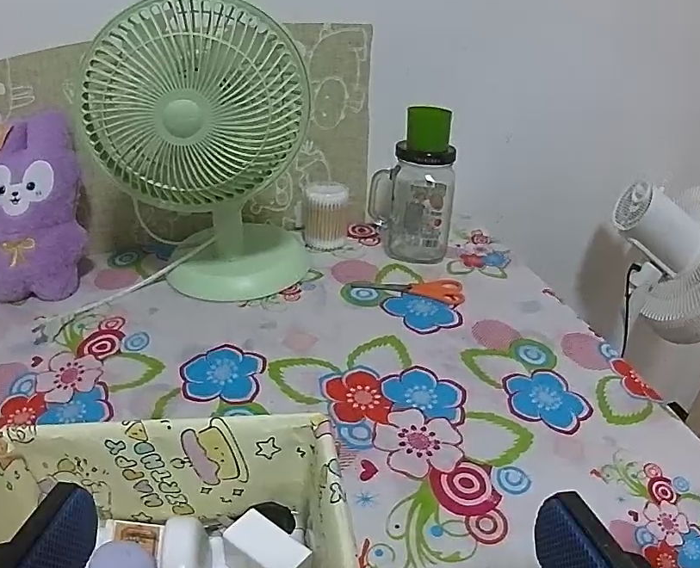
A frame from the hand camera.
Q: Would you say pixel <108, 170> or pixel <560, 154> is farther from the camera?
A: pixel <560, 154>
Q: I'm trying to figure out if pixel <232, 437> or pixel <694, 403> is closer to the camera. Which?
A: pixel <232, 437>
Q: What is the distance between the camera and pixel <134, 542>?
A: approx. 26cm
Q: What's the depth of pixel <202, 361> in this frame?
A: approx. 47cm
Q: Give the depth of pixel <148, 503> relative to the camera.
A: approx. 28cm
